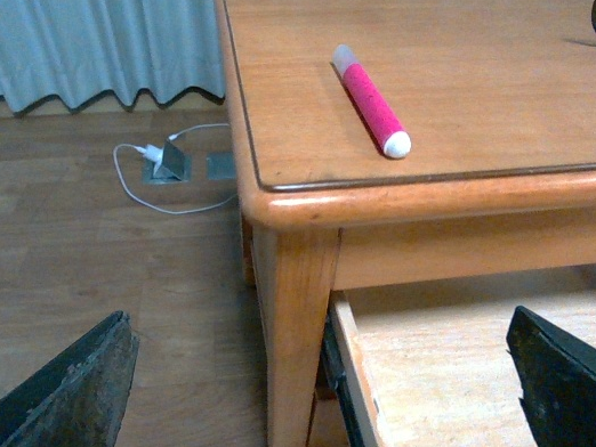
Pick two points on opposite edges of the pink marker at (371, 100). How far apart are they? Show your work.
Actual size ~ 1.9 cm
Edge pixels: (356, 110), (382, 95)
Size in the image = sqrt((382 - 356)**2 + (110 - 95)**2) = 30 px
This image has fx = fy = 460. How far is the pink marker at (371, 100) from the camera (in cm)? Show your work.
Distance from the camera = focal length * actual size / size in the image = 460 * 1.9 / 30 = 29.1 cm
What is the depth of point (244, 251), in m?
0.798
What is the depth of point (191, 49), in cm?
128.6
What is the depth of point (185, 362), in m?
0.753
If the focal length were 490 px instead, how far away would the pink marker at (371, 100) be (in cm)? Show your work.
Distance from the camera = focal length * actual size / size in the image = 490 * 1.9 / 30 = 31.0 cm
